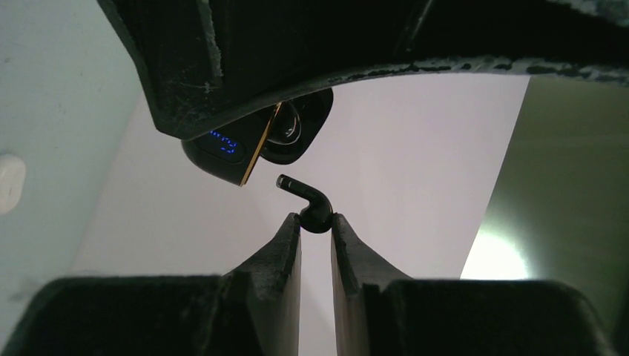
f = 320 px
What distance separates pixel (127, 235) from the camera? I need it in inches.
Approx. 26.7 in.

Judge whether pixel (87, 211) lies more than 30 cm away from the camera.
Yes.

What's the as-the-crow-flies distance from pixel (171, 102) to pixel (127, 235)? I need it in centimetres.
Approx. 70.4 cm.

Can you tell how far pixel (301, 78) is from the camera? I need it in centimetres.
Approx. 7.2 cm.

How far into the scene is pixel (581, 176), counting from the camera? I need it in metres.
Approx. 1.426 m.

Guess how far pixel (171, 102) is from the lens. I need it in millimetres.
Approx. 94 mm.

